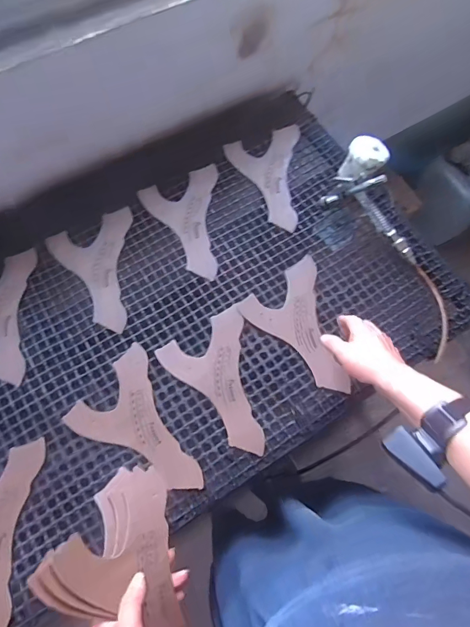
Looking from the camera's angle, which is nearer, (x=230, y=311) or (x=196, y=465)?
(x=196, y=465)

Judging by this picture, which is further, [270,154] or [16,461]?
[270,154]

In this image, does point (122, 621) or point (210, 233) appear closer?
point (122, 621)

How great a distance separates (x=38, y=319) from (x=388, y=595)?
0.623 metres

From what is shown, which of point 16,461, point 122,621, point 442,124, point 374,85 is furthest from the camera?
point 442,124

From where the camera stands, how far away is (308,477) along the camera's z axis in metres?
1.183

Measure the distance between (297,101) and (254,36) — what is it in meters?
0.163

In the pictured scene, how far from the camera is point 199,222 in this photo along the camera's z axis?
760 mm

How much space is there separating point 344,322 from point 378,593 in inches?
14.36

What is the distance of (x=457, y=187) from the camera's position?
136.6 cm

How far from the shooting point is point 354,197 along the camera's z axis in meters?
0.727

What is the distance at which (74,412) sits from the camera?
61.9cm

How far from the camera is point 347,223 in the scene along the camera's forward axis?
0.754 metres

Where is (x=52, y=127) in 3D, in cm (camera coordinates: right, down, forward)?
(-34.6, -35.2, 77.1)

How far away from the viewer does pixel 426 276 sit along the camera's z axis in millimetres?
711

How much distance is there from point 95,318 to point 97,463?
0.230 m

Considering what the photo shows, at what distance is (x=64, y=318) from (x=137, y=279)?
0.452 ft

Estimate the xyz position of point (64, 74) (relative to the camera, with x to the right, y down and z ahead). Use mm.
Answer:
(-305, -428, 729)

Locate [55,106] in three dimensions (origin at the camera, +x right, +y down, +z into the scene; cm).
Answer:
(-33.2, -38.4, 75.4)

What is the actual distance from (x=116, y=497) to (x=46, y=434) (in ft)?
0.618

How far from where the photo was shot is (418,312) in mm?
702

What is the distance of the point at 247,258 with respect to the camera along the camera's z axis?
2.440 feet

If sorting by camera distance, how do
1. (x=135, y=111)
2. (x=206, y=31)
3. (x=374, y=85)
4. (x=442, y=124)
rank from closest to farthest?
1. (x=206, y=31)
2. (x=135, y=111)
3. (x=374, y=85)
4. (x=442, y=124)
